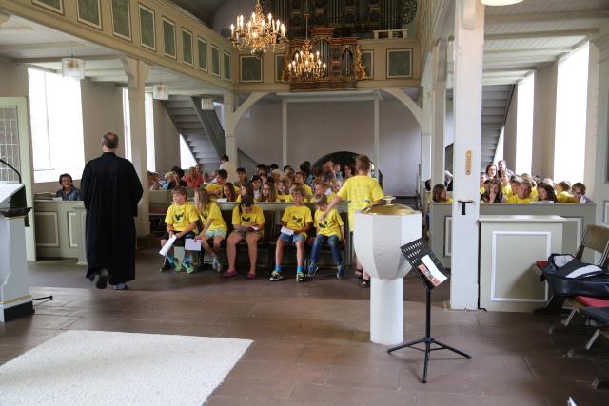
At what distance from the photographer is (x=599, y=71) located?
7.54 meters

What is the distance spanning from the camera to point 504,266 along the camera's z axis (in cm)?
492

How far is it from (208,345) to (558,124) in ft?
32.8

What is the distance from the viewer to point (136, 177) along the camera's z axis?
5938 millimetres

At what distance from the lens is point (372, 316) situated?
13.6 feet

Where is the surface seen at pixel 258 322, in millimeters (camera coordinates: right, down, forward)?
(-422, 1097, 4723)

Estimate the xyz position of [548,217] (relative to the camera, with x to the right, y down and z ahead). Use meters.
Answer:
(2.36, 0.14, 4.99)

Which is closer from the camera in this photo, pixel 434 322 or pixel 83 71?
pixel 434 322

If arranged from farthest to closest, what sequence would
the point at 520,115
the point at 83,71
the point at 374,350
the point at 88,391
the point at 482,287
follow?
the point at 520,115 → the point at 83,71 → the point at 482,287 → the point at 374,350 → the point at 88,391

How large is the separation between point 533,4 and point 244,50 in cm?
892

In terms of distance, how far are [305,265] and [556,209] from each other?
3.34m

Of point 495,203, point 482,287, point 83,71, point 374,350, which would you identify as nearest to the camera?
point 374,350

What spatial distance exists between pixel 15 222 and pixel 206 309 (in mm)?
1982

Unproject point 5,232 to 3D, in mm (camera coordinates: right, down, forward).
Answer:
(-2787, 275, 4805)

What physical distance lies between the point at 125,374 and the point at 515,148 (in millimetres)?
14447

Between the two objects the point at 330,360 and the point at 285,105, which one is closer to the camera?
the point at 330,360

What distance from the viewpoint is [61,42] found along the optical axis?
8.91 meters

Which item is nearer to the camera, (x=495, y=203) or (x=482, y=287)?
(x=482, y=287)

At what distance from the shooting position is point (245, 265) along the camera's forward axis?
299 inches

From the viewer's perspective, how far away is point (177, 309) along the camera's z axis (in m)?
5.16

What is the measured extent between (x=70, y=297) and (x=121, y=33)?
4.71 meters

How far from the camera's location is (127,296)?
18.7 feet

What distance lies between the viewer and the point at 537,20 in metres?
7.50
